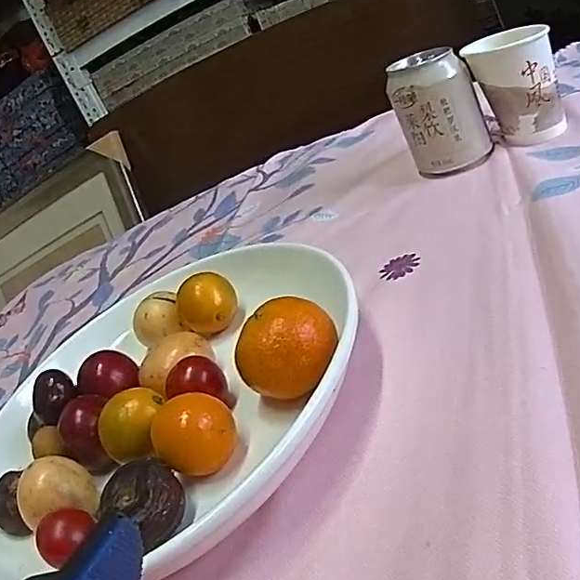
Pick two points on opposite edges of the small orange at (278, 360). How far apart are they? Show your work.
Physical size ~ 4.5 cm
Opposite edges: (264, 395), (305, 299)
Apparent size = sqrt((305 - 264)**2 + (395 - 299)**2) = 104 px
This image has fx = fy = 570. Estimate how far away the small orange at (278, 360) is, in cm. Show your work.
Depth = focal length * physical size / apparent size = 570 * 4.5 / 104 = 24.7 cm
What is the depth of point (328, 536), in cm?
20.2
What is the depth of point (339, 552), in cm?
19.5
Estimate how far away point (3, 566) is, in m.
0.224
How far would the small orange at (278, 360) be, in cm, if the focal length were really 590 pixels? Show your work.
Depth = focal length * physical size / apparent size = 590 * 4.5 / 104 = 25.5 cm
